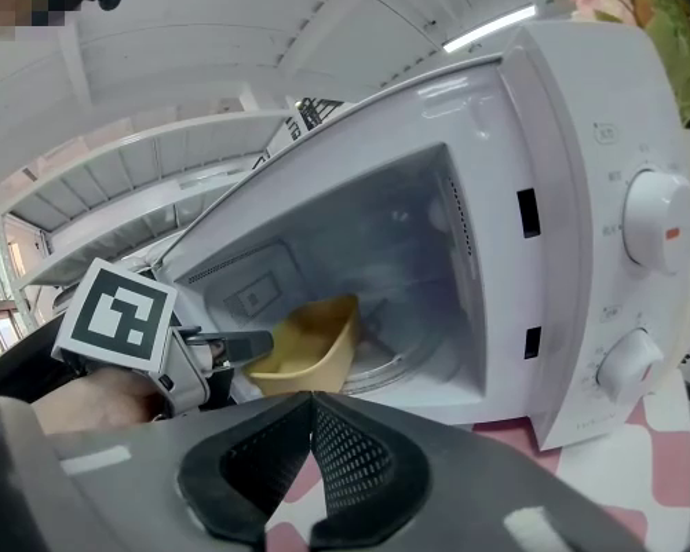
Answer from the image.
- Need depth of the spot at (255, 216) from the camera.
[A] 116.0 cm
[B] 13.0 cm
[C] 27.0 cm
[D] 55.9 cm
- [B]
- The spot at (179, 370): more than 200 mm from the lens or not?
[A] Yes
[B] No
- [B]
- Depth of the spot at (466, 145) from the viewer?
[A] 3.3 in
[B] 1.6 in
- [A]
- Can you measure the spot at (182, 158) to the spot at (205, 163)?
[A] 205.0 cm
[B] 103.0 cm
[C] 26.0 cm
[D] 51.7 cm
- [C]
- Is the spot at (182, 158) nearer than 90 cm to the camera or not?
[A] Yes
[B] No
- [B]
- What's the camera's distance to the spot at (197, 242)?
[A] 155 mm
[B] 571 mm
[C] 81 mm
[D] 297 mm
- [A]
